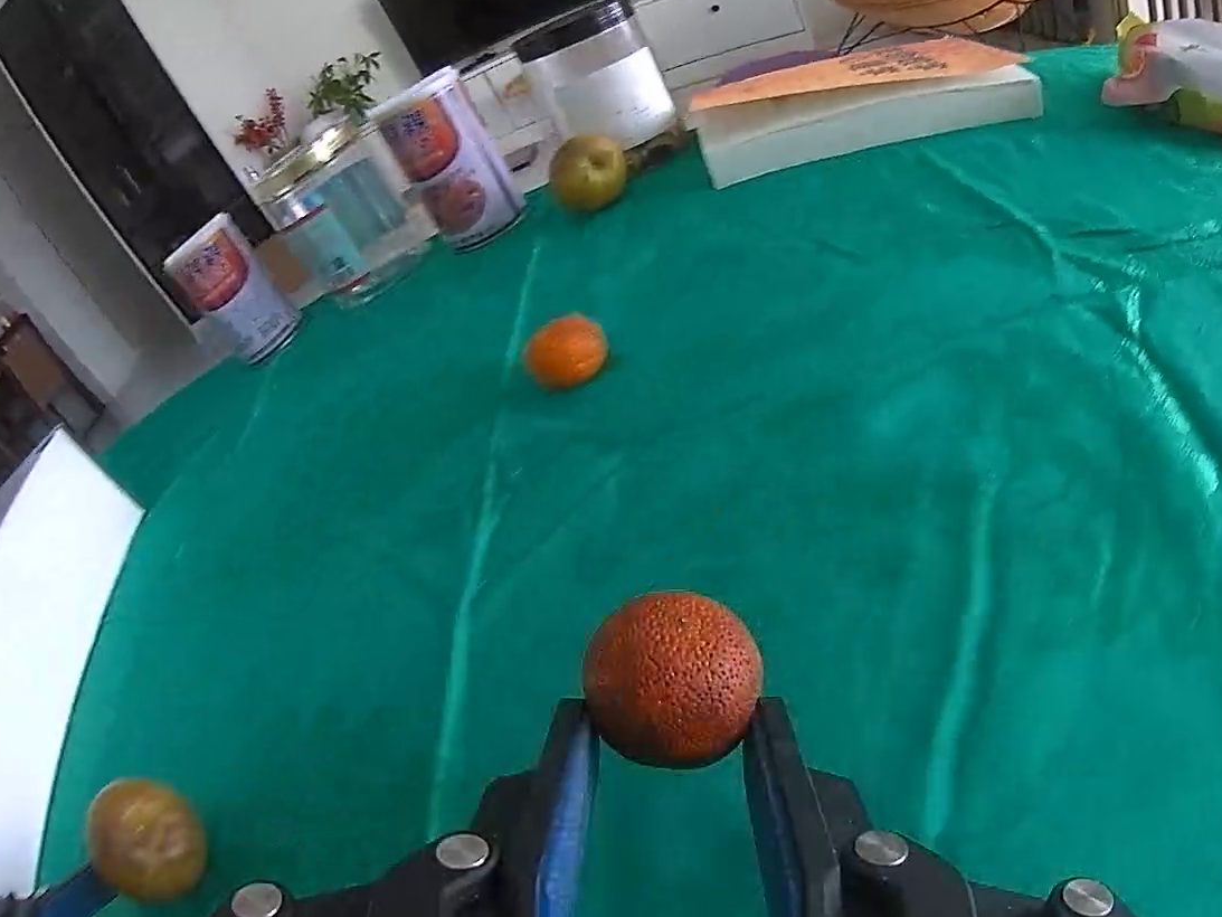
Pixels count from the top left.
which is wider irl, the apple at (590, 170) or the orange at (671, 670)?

apple

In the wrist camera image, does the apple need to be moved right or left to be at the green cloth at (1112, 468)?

right

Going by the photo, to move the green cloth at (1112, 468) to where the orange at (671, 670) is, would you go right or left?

left

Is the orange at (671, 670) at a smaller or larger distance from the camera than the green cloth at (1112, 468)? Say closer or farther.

closer

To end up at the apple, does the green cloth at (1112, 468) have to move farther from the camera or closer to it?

farther

